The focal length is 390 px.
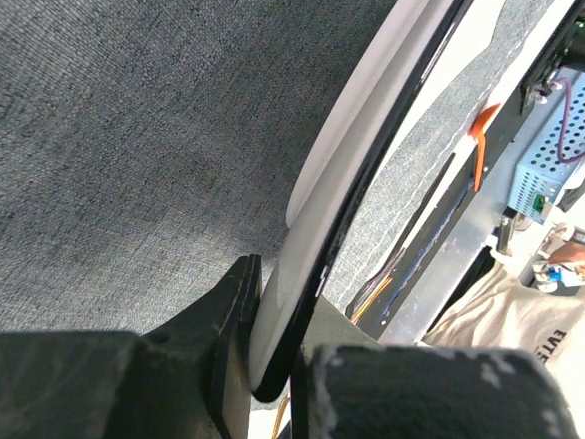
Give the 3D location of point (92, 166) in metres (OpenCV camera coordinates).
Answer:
(-0.062, -0.016, 0.120)

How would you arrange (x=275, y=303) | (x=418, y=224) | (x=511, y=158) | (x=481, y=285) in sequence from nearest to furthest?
(x=275, y=303) → (x=418, y=224) → (x=511, y=158) → (x=481, y=285)

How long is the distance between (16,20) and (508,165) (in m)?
0.701

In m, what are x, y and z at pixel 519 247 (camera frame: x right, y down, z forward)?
(0.649, 0.080, 1.118)

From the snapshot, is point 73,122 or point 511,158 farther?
point 511,158

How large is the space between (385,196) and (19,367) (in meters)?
0.297

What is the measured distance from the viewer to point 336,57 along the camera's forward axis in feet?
0.591

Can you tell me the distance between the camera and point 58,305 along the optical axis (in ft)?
0.443

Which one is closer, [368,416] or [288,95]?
[368,416]

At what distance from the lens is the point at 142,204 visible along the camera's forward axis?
0.141 m

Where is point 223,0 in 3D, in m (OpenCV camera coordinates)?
(-0.022, -0.071, 0.125)

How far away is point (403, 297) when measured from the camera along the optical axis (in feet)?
1.794

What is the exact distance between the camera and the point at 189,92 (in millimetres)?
133

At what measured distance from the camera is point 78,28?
99 mm

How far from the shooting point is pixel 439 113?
306mm

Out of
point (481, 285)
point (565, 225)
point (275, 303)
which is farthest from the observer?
point (481, 285)

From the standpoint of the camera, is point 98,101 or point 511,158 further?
point 511,158

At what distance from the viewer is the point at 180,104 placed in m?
0.132

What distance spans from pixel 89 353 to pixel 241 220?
0.516 ft

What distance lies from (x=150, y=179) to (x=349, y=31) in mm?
112

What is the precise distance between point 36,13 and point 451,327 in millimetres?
1284

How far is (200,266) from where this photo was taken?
18.4 centimetres

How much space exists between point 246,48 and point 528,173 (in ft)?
2.291
